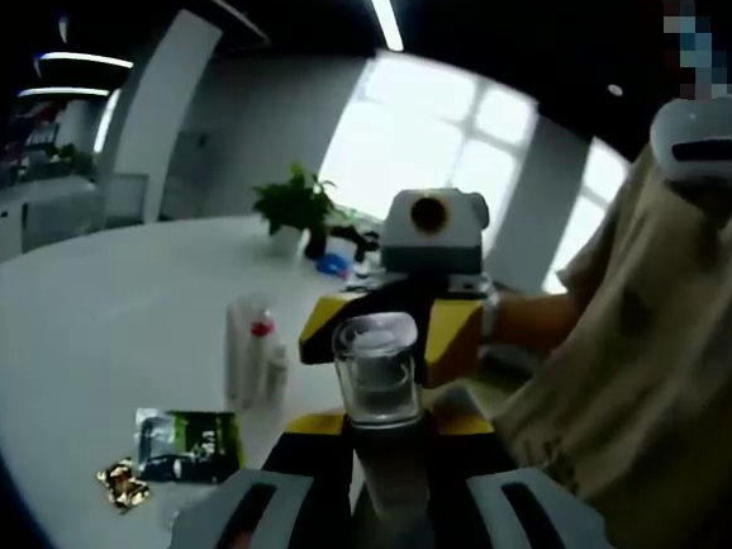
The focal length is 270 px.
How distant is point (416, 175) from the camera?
2.273m

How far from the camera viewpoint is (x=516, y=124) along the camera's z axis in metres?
1.969

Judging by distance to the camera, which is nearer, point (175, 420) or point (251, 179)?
point (175, 420)

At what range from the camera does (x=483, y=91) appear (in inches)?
77.05

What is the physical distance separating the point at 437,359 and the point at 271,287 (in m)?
0.764

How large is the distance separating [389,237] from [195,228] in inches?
45.93

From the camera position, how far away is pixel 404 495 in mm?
87

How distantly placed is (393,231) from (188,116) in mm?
3731

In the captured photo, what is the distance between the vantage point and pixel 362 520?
0.739ft

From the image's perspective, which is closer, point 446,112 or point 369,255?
point 369,255

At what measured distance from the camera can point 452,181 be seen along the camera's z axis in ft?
7.300

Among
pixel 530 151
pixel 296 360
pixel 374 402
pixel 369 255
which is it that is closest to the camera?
pixel 374 402

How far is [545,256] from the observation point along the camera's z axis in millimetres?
2094

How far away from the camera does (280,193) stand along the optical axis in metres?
1.022

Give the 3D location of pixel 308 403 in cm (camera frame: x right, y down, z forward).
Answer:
(-9.9, 21.4, 40.7)

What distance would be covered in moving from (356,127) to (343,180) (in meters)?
0.536

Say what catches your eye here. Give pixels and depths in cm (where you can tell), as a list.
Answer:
- clear container (250, 344)
- beige shirt (645, 364)
- clear bottle (378, 375)
- potted plant (296, 211): 99.7 cm
- dark green sachet (186, 443): 23.9 cm
- small gold wrapper (123, 483)

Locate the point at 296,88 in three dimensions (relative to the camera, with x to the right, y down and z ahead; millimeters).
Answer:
(-725, -1916, 2211)
